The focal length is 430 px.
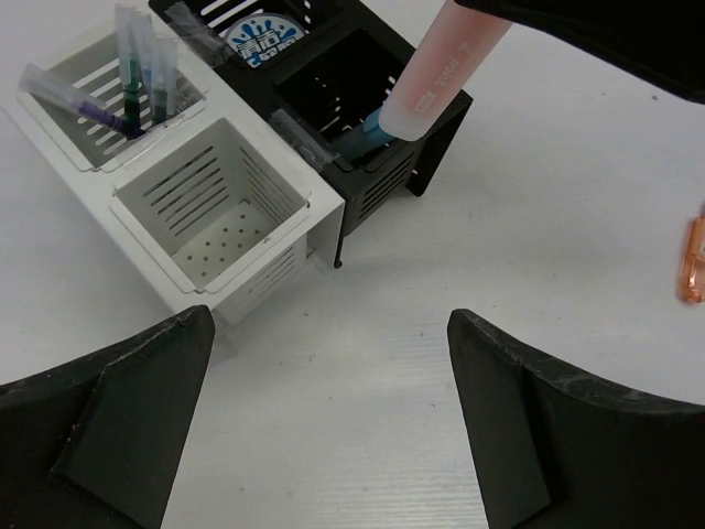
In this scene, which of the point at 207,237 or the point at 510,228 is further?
the point at 510,228

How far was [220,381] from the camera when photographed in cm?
33.0

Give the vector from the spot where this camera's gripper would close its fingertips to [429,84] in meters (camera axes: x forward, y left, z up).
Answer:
(0.014, -0.038, 0.087)

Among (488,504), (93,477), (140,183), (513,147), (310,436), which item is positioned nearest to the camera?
(93,477)

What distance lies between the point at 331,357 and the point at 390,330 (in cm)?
5.3

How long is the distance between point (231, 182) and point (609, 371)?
0.338m

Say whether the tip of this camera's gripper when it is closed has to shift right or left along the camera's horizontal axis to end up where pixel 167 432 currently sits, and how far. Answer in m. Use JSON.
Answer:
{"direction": "left", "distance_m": 0.042}

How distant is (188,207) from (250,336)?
0.110m

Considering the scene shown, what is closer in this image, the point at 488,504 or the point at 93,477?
the point at 93,477

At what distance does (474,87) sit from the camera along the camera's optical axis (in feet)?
1.412

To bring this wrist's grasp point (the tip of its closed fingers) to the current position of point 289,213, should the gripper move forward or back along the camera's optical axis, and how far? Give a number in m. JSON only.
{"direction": "forward", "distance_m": 0.134}

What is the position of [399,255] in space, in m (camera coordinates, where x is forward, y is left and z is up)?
(0.372, -0.047, 0.011)

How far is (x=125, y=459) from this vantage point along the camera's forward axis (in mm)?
94

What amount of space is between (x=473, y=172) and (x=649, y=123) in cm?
20.1

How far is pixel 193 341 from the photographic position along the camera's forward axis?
13.4 centimetres

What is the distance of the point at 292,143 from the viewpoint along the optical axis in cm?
24.7

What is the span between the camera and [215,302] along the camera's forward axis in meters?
0.217

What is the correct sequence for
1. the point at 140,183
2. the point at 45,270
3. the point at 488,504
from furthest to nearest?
the point at 45,270 → the point at 140,183 → the point at 488,504

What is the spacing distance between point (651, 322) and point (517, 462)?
36.2 centimetres

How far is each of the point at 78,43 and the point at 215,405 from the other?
0.837 feet

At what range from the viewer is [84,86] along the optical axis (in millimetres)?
270

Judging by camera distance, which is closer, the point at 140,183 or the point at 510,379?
the point at 510,379

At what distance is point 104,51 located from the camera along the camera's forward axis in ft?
0.865

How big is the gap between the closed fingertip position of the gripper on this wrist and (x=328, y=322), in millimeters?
202

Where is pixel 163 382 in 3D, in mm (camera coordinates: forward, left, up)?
(113, 47, -30)

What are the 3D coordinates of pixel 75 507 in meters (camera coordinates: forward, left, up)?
(0.079, 0.050, -0.044)

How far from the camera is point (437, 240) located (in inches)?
14.90
